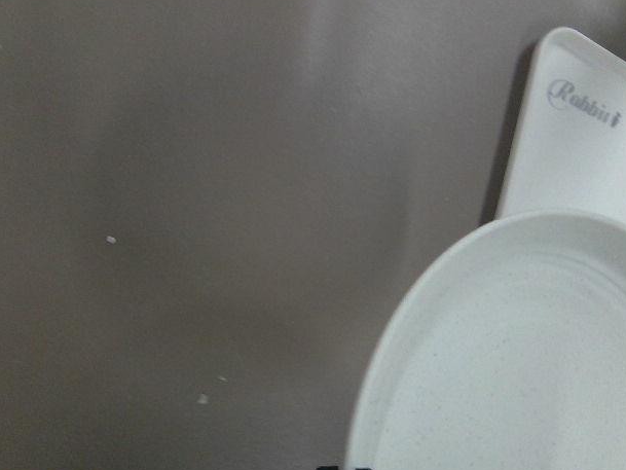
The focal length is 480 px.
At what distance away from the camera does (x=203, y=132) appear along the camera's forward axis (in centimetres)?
28.4

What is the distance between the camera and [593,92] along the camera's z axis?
401 millimetres

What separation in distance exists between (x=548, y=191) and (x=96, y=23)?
33.8 centimetres

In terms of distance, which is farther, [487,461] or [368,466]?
[487,461]

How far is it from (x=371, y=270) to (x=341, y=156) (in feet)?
0.258

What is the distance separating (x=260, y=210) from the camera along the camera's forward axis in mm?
296

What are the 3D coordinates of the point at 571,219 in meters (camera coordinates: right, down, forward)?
(0.098, -0.006, 0.182)

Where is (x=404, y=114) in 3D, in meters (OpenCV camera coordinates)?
(0.064, -0.084, 0.336)

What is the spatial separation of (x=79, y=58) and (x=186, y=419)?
0.211m

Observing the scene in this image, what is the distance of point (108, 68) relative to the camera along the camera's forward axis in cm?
26.7

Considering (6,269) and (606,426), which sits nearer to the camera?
(606,426)

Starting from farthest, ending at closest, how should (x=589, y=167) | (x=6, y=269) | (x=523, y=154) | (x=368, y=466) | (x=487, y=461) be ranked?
(x=589, y=167), (x=523, y=154), (x=6, y=269), (x=487, y=461), (x=368, y=466)

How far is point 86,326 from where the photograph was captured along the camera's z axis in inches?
10.15

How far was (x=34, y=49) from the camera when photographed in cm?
25.3

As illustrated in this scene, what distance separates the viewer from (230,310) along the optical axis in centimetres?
28.7

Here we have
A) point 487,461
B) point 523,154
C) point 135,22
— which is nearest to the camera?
point 487,461

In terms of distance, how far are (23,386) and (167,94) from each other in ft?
0.577

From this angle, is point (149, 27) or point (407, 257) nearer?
point (149, 27)

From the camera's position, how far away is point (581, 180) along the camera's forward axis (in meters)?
0.394

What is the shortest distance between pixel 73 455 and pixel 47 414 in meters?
0.026

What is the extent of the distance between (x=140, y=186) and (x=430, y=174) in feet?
0.640

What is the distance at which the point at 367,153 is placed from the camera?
32.4 centimetres

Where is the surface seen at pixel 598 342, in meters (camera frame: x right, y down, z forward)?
(0.121, 0.046, 0.203)
